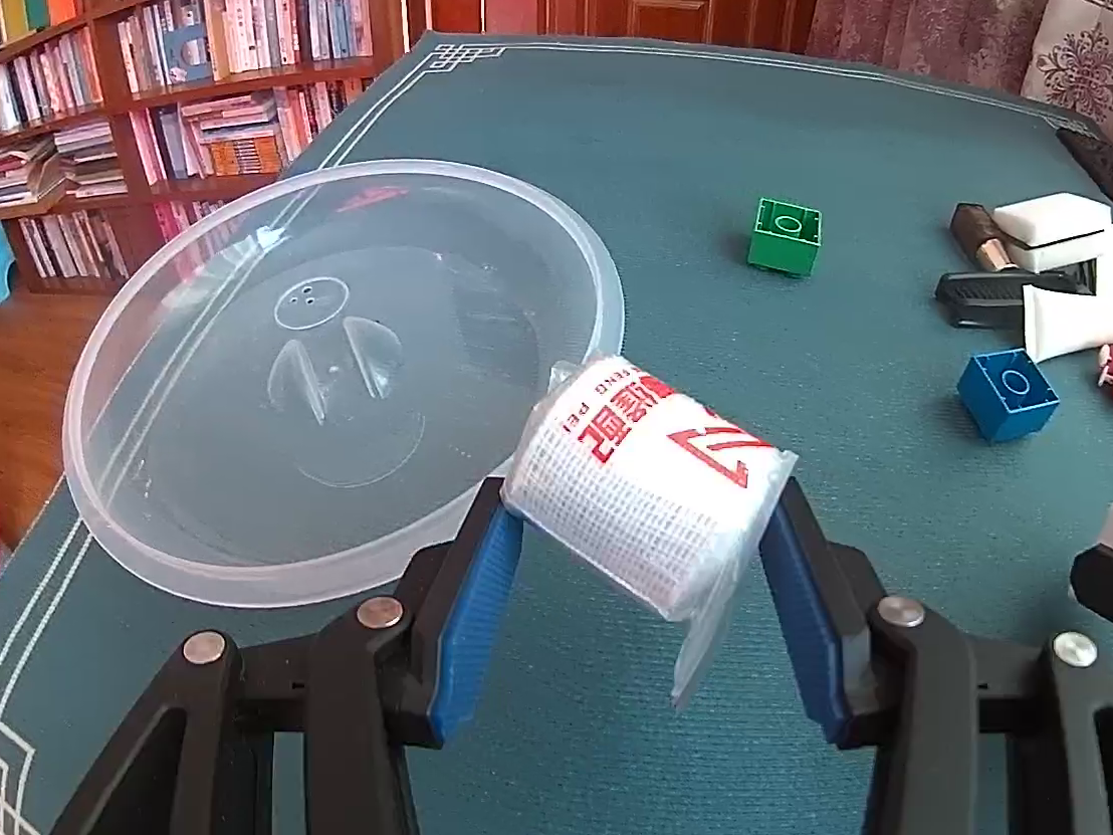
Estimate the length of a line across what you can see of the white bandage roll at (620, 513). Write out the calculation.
Physical span ~ 4.2 cm
Endpoints: (515, 454), (737, 580)
Span in pixels = sqrt((737 - 515)**2 + (580 - 454)**2) = 255 px
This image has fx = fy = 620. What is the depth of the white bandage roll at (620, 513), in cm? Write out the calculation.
Distance = focal length * physical span / span in pixels = 620 * 4.2 / 255 = 10.2 cm
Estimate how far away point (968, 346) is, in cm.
26.0
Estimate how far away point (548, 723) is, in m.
0.140
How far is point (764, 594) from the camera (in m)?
0.173
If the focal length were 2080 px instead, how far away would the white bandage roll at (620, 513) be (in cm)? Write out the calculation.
Distance = focal length * physical span / span in pixels = 2080 * 4.2 / 255 = 34.3 cm
